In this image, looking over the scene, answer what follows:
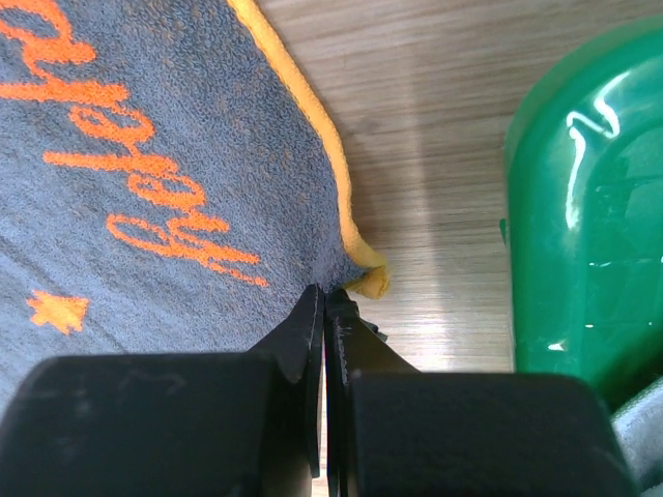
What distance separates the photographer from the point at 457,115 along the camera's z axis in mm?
114

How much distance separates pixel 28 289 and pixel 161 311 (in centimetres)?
7.1

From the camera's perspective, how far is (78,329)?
19.8cm

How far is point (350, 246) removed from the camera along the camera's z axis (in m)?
0.13

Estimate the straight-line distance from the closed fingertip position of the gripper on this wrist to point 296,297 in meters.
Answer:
0.01

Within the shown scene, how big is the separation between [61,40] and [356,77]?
0.307 ft

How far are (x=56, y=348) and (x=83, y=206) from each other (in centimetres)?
9.8

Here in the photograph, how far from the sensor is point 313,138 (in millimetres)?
124

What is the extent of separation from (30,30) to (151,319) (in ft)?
0.38

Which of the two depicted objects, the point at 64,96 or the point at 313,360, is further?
the point at 64,96

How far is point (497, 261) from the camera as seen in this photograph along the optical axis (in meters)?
0.14

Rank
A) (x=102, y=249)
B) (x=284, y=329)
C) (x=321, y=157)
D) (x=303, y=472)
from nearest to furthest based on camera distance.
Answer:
1. (x=303, y=472)
2. (x=284, y=329)
3. (x=321, y=157)
4. (x=102, y=249)

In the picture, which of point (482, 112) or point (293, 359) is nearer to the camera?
point (293, 359)

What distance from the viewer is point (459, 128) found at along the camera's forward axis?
116mm

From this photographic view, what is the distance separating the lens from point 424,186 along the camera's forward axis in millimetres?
127

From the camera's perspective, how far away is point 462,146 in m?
0.12

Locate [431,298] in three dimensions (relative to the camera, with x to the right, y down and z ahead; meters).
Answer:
(0.036, 0.019, 0.149)

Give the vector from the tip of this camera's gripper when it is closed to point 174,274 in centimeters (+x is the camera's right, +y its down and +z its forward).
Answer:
(-6.2, -0.7, 1.7)

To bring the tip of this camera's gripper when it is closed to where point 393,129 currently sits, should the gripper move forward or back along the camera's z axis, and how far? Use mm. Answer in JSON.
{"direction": "back", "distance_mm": 29}

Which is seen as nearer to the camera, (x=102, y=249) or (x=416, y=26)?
(x=416, y=26)

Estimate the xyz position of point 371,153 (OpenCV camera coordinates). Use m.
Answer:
(0.012, -0.029, 0.125)

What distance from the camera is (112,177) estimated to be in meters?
0.15

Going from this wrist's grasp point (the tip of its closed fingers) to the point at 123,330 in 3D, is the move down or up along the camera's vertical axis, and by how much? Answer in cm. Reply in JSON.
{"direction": "down", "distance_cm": 2.1}

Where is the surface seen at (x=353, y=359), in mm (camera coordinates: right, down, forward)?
(4, 22, 79)

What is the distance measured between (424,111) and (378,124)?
0.045 feet

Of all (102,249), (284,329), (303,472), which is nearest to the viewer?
(303,472)

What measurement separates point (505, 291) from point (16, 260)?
20.8 cm
